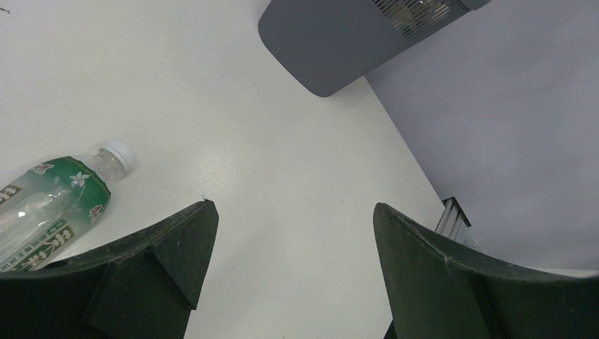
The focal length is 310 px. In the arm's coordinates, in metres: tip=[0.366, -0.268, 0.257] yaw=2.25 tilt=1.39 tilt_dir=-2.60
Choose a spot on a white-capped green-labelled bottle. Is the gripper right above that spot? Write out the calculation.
White-capped green-labelled bottle: pixel (55, 200)
Going straight down, the gripper lands at: (161, 268)
Offset right in the picture: about -0.103 m
Offset up in the picture: about 0.033 m
Picture right, in the arm's axes = (cos(yaw), sin(yaw)) = (cos(2.25), sin(2.25)) = (-0.628, 0.778)
Picture up, in the arm's axes = (-sin(yaw), cos(yaw)) = (-0.778, -0.628)
Move = offset right * picture right + offset up * picture up = -0.103 * (-0.628, 0.778) + 0.033 * (-0.778, -0.628) = (0.039, -0.101) m
New position = tip + move = (0.366, -0.268) + (0.039, -0.101) = (0.405, -0.369) m
Distance to move = sqrt(0.039^2 + (-0.101)^2) = 0.108 m
Lined up (within 0.02 m)? 0.108 >= 0.02, so no
